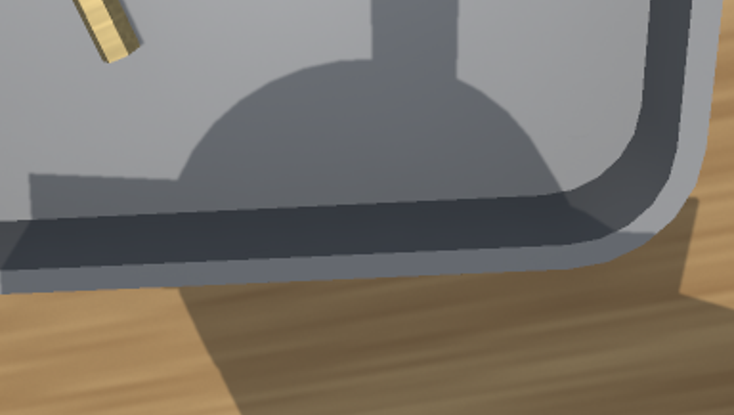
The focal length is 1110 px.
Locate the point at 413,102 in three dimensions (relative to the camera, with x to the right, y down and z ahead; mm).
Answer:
(9, -20, 215)

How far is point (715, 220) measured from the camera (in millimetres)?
233

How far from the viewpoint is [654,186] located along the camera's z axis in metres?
0.20

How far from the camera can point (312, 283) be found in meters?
0.23

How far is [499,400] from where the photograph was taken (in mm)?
248

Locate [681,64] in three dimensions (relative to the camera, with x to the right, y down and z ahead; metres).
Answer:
(0.053, -0.024, 0.194)

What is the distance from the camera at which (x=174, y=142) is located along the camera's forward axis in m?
0.21

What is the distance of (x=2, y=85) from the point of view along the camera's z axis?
0.21 meters

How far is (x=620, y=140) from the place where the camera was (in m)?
0.22

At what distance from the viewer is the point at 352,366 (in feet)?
0.80
